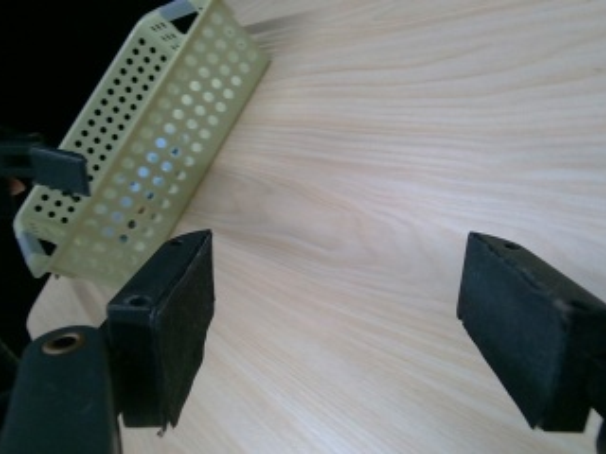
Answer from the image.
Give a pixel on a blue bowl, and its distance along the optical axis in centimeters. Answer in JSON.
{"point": null, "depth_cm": null}
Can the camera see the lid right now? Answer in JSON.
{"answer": false}
Point to the basket, then give the depth in centimeters. Answer in JSON.
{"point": [152, 142], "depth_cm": 35.2}
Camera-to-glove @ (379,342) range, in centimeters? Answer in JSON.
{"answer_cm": null}
